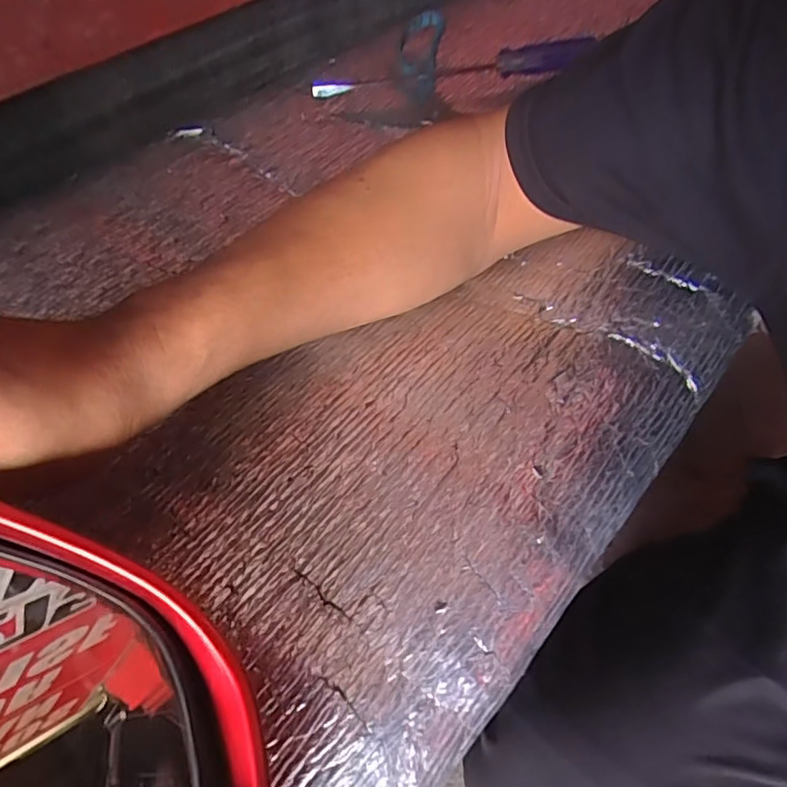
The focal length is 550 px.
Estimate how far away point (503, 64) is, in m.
0.444
